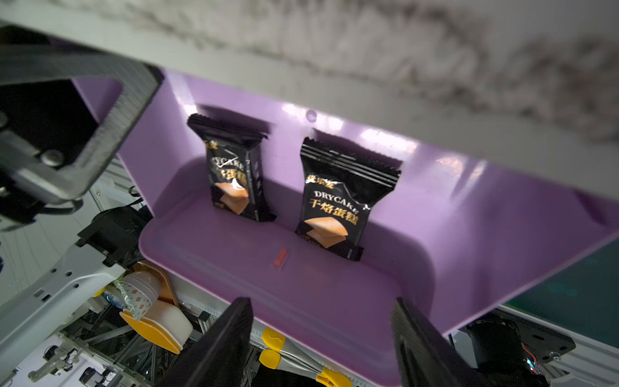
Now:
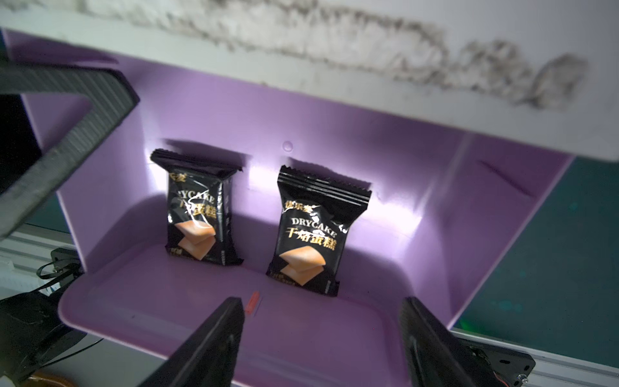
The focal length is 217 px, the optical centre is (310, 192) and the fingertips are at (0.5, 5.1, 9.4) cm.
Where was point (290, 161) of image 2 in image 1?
[314, 133]
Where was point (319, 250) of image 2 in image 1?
[341, 222]
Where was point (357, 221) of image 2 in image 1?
[381, 199]
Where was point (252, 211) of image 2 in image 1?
[280, 177]
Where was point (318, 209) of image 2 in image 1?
[340, 185]
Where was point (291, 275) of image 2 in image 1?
[316, 238]
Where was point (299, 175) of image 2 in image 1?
[322, 149]
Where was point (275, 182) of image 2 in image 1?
[298, 154]
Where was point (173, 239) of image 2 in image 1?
[215, 195]
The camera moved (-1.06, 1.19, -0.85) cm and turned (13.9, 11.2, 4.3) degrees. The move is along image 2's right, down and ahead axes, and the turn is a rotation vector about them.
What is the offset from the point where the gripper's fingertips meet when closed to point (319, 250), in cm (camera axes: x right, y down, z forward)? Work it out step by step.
Match in image 1: (341, 222)
Lens distortion: small, but non-square pixels can throw off triangulation
Estimated depth: about 15.4 cm
Right of the camera: about 0.6 cm
Down from the camera: about 3.9 cm
Offset = (right, down, depth) - fingertips = (0.6, 3.9, 15.4) - (0.5, 5.1, 9.4) = (0.1, -1.2, 6.0) cm
Between the fingers? no
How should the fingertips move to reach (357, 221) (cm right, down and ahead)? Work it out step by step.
Match in image 1: (381, 199)
Lens distortion: small, but non-square pixels can throw off triangulation
Estimated depth: about 15.4 cm
Right of the camera: about 3.3 cm
Down from the camera: about 1.9 cm
Offset = (right, down, depth) - fingertips = (3.3, 1.9, 15.4) - (0.5, 5.1, 9.4) = (2.8, -3.2, 6.0) cm
Between the fingers? no
